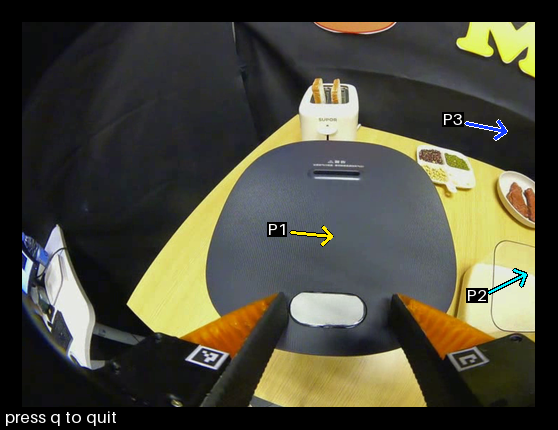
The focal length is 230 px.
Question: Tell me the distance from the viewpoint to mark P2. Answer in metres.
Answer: 0.186

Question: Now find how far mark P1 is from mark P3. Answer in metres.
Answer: 0.696

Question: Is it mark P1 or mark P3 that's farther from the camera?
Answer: mark P3

